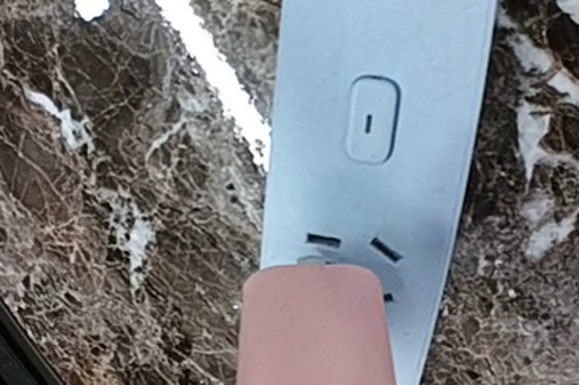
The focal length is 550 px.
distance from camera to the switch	0.113 m
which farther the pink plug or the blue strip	The blue strip
